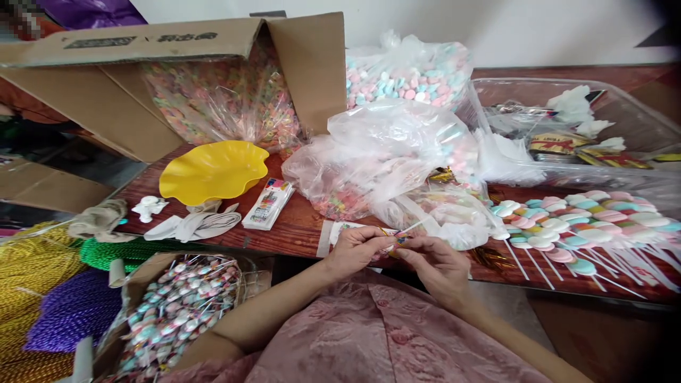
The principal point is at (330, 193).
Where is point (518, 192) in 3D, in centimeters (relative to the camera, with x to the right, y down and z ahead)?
(46.2, -0.4, 41.0)

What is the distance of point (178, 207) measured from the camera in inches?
17.84

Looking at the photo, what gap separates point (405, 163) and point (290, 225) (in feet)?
1.059

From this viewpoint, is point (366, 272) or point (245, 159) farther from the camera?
point (245, 159)

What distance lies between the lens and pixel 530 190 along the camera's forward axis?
16.23 inches

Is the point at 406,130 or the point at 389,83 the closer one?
the point at 406,130

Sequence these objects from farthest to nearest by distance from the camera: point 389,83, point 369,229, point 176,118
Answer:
point 176,118 → point 389,83 → point 369,229

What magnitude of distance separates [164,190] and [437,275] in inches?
22.29

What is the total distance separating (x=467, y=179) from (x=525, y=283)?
0.278 m

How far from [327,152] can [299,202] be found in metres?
0.180

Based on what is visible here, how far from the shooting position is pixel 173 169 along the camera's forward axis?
0.431 metres

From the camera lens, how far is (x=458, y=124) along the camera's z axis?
0.385 metres

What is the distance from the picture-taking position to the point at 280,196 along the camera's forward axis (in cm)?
39.7

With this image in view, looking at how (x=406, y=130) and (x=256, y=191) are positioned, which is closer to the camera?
(x=406, y=130)

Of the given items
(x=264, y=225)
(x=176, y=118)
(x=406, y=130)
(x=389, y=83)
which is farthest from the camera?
(x=176, y=118)

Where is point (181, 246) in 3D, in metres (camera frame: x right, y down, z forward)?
(-0.668, 0.314, 0.747)

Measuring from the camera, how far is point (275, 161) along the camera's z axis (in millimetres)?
521

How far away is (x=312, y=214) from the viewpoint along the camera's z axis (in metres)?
0.400

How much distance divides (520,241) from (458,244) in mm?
132

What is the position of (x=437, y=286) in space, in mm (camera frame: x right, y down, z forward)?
(137, 159, 215)

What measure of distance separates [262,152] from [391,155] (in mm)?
337

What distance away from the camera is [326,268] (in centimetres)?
24.0

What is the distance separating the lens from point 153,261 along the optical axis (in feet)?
1.888
